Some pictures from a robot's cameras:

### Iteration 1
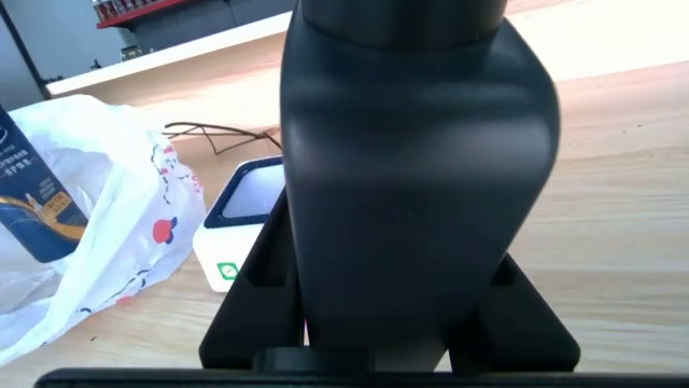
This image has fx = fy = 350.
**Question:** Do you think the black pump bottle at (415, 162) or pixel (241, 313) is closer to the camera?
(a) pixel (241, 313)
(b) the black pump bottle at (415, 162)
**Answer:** b


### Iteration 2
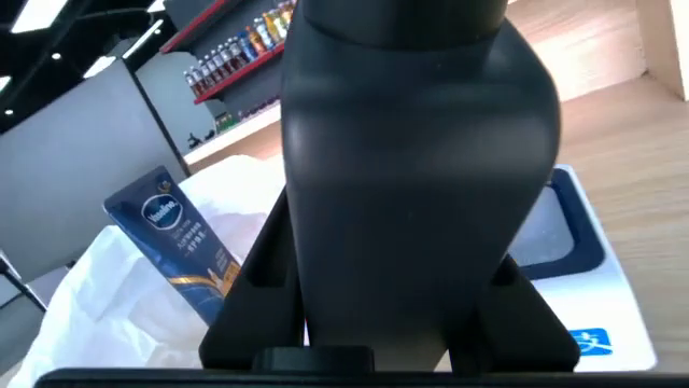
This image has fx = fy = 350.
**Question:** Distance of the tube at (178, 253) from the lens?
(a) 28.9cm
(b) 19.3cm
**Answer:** a

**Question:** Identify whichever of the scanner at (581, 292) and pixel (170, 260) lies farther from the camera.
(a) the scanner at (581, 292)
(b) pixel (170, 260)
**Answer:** b

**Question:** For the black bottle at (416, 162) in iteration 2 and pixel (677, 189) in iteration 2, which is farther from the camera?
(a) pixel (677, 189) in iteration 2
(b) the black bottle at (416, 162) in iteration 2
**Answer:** a


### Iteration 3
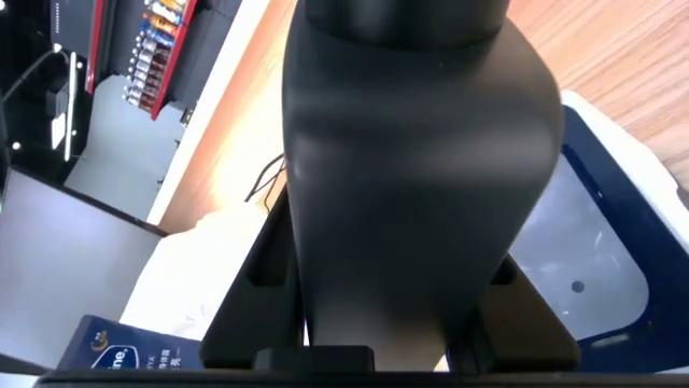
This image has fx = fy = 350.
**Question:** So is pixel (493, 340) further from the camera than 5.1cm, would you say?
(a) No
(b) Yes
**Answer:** b

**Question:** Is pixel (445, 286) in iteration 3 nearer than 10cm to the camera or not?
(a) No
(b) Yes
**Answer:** b

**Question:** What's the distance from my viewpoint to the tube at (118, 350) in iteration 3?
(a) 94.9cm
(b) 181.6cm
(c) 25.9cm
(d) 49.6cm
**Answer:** c

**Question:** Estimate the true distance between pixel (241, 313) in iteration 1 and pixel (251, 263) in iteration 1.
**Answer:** 1.4cm

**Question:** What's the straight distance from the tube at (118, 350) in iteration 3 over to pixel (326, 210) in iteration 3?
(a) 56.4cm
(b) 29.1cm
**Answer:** b

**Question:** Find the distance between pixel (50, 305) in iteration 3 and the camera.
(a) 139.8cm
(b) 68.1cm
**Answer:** b

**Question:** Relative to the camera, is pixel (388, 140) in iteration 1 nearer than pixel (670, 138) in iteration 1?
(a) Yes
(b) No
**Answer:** a

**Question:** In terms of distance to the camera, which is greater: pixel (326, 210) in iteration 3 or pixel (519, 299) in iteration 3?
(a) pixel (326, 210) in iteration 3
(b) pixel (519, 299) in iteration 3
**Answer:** b

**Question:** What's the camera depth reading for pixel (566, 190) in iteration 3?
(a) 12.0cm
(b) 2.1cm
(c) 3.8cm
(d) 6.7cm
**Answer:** a

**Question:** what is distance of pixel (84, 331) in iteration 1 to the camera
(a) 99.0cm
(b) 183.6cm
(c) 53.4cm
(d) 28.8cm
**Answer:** d

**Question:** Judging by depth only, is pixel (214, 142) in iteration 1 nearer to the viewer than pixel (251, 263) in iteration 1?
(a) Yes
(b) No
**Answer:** b

